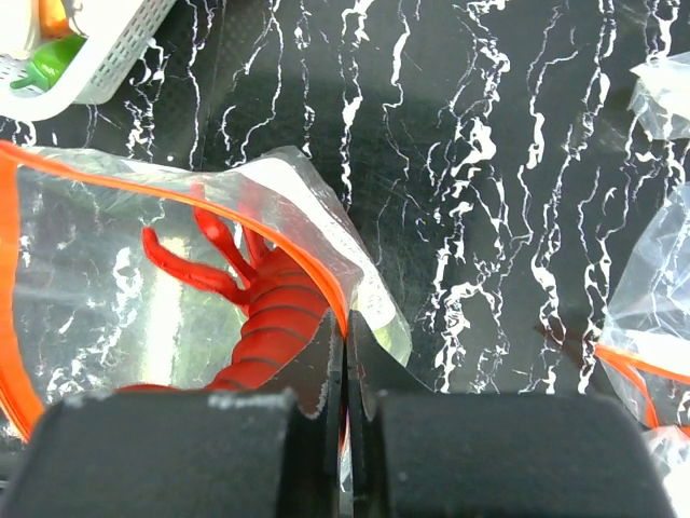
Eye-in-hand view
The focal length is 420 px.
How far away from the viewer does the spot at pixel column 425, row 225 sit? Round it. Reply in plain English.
It's roughly 39 cm from the lens.
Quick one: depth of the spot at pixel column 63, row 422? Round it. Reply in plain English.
It's roughly 3 cm from the lens.
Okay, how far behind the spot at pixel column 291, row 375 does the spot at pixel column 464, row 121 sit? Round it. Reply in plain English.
Estimated 30 cm.
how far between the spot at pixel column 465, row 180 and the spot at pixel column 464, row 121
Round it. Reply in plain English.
Estimated: 5 cm.
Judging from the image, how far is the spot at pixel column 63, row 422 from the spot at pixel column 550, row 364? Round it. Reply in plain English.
Just about 44 cm.
